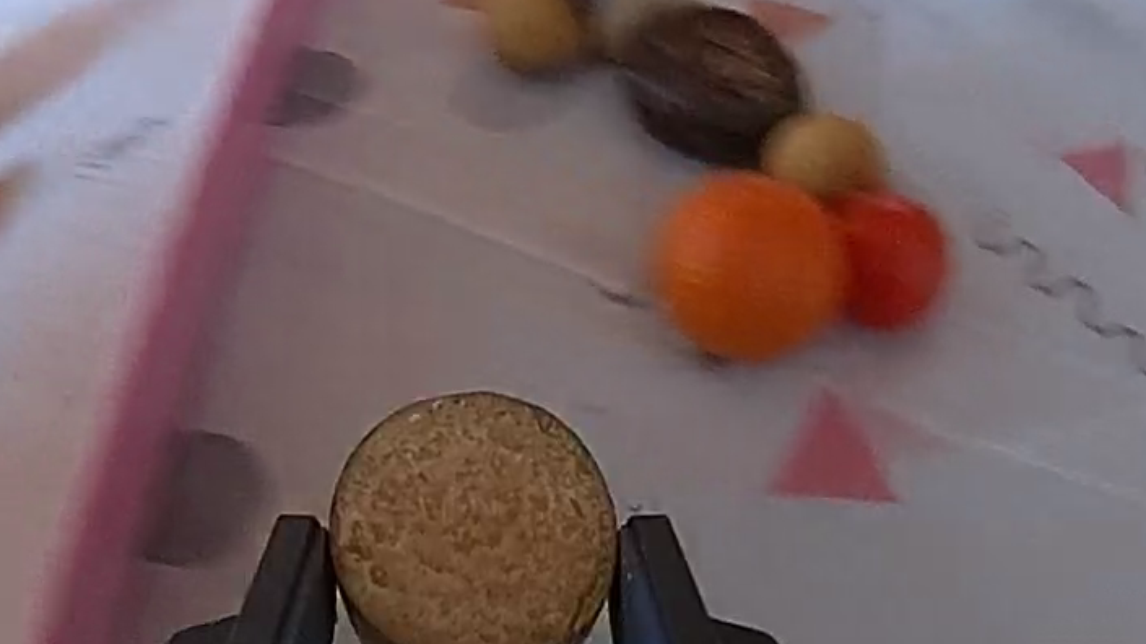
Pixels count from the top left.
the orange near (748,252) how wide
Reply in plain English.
That'd be about 3.8cm.
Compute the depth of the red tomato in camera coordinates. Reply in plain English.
Depth: 19.8cm.
